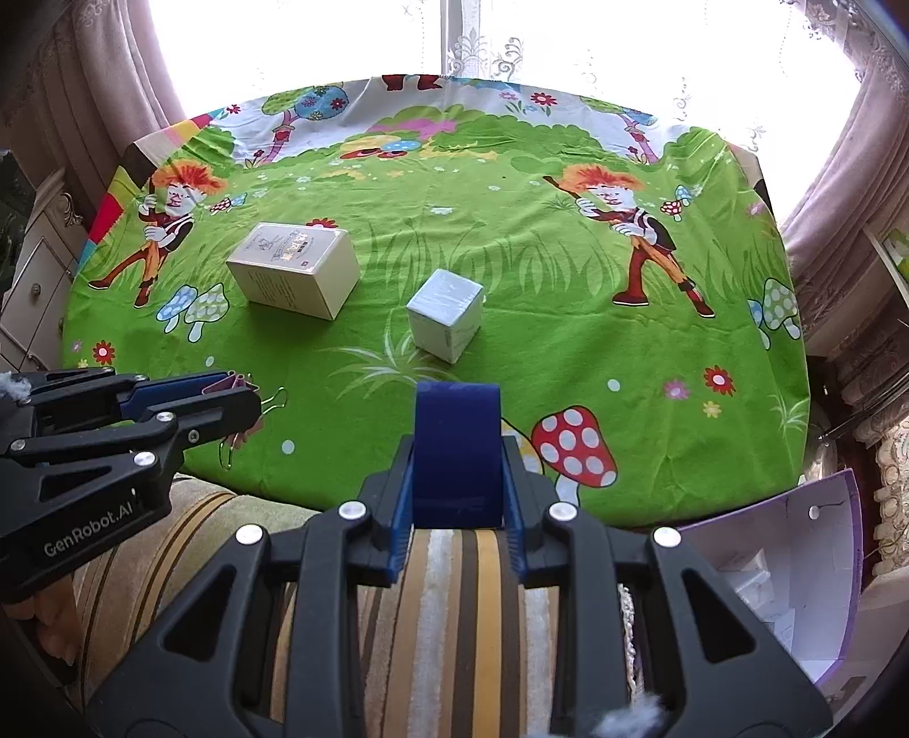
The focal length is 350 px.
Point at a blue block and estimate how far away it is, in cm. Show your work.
Position in the image: (455, 426)
Edge pixels: (412, 455), (501, 455)
Apparent size = 501 − 412 = 89 px
True size ≈ 2.8 cm
Distance = focal length × true size ÷ apparent size = 350 × 2.8 ÷ 89 = 11.0 cm
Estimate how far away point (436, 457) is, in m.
0.105
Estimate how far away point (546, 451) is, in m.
0.209
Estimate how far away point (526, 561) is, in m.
0.067
